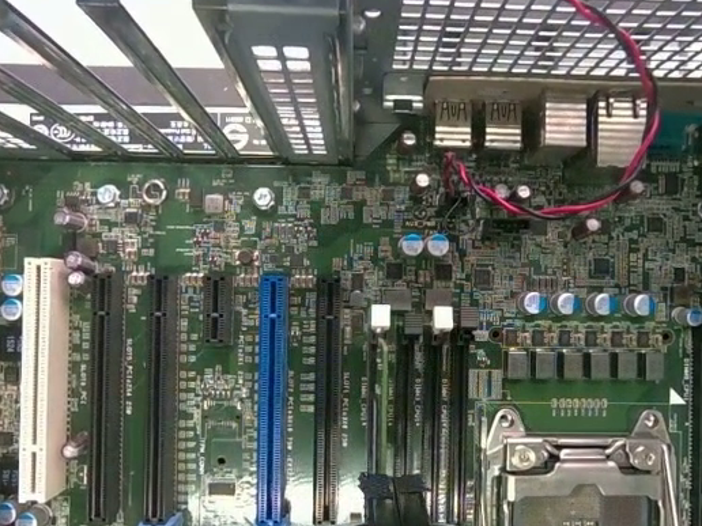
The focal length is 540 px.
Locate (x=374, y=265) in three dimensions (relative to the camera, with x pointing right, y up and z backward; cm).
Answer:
(0.9, -0.1, -20.5)

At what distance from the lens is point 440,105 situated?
0.621 ft

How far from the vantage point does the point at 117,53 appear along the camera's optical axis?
0.399ft

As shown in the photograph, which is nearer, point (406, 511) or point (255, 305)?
point (406, 511)

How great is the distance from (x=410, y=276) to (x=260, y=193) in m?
0.065

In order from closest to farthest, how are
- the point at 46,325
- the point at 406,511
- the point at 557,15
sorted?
the point at 406,511 < the point at 557,15 < the point at 46,325

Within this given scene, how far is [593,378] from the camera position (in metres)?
0.197

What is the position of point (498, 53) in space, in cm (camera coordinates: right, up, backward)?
(4.3, 6.1, -15.8)

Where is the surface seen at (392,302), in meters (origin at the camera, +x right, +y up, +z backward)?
(0.016, -0.015, -0.202)

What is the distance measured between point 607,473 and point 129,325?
18.8 cm

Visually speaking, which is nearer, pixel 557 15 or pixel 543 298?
pixel 557 15

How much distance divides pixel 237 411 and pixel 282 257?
0.061 metres

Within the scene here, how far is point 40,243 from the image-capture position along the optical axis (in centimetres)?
20.6

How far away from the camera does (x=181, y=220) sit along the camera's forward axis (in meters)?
0.207

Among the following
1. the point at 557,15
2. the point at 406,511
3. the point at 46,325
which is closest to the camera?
the point at 406,511

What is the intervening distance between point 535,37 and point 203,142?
11.0 cm

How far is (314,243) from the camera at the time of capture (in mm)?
206

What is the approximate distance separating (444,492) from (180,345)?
0.376ft

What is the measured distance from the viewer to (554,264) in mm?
205

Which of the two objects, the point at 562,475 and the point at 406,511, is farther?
the point at 562,475

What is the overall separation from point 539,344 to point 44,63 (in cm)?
17.9

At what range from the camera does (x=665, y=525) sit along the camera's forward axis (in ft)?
0.641

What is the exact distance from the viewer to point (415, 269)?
0.205 metres
